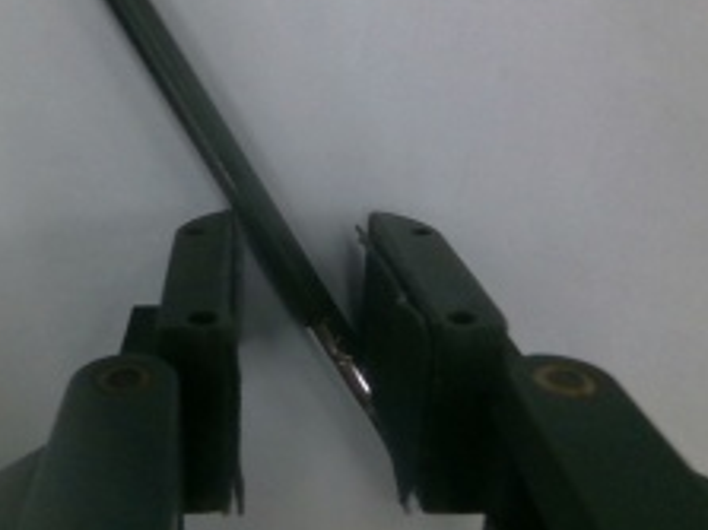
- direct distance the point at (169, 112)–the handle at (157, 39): 0.011 meters
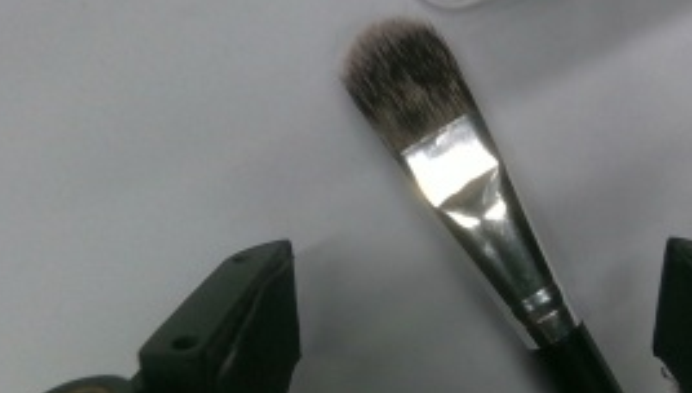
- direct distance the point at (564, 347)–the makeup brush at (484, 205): 0.033 meters
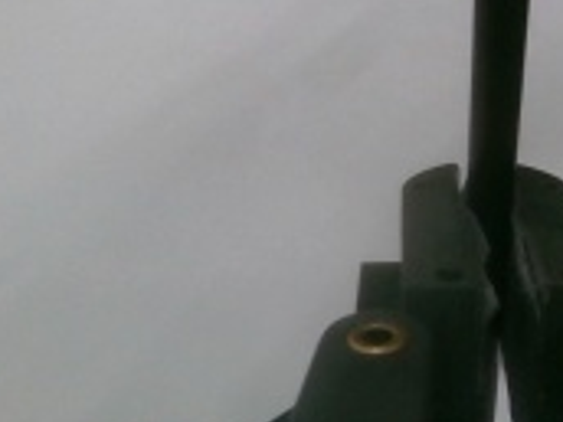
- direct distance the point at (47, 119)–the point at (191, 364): 0.133 meters
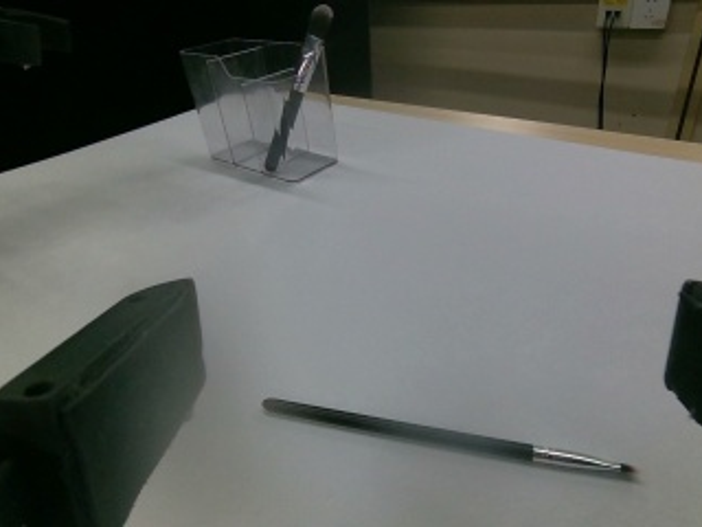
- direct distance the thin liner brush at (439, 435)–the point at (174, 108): 0.908 meters
